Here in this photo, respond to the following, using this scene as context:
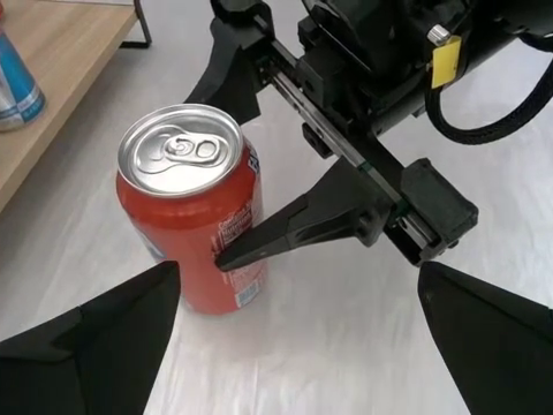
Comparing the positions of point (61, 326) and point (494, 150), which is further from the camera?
point (494, 150)

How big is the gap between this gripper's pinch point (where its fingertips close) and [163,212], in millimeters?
62

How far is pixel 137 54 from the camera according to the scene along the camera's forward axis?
0.42 metres

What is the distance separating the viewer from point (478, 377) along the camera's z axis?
82 millimetres

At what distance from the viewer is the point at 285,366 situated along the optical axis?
22.2cm

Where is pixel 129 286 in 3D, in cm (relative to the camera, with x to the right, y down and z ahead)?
(-3.4, 1.8, 8.4)

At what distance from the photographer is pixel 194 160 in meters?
0.15

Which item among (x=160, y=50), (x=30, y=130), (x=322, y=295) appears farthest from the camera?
(x=160, y=50)

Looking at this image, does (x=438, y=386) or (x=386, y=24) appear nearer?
(x=386, y=24)

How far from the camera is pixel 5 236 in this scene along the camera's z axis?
276 millimetres

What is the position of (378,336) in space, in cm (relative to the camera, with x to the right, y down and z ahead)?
(6.3, 8.0, 23.2)

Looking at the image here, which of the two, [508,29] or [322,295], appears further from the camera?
[322,295]

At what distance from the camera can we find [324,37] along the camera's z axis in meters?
0.17

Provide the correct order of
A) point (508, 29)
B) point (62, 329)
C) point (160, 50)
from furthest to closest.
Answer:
point (160, 50)
point (508, 29)
point (62, 329)

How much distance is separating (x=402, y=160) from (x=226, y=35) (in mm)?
191

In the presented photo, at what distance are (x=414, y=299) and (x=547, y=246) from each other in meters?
0.11

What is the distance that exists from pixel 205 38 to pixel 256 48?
0.28 m

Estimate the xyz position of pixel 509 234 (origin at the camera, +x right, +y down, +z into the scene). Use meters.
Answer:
(0.168, 0.020, 0.274)

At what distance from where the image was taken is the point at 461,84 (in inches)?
14.71

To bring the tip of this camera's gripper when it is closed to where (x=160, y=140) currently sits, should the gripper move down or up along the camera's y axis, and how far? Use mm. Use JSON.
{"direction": "up", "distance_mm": 48}

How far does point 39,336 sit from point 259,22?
0.17 metres

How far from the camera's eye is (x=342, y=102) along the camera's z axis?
174 millimetres

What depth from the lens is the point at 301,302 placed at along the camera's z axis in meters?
0.25

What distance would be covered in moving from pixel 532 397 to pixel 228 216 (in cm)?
10.8

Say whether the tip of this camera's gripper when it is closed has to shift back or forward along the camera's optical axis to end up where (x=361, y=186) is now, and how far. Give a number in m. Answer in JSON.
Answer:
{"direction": "forward", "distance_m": 0.045}

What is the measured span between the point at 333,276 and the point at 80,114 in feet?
0.94

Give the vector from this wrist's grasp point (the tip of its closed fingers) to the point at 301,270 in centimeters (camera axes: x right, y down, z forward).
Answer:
(1.1, 2.3, 15.0)
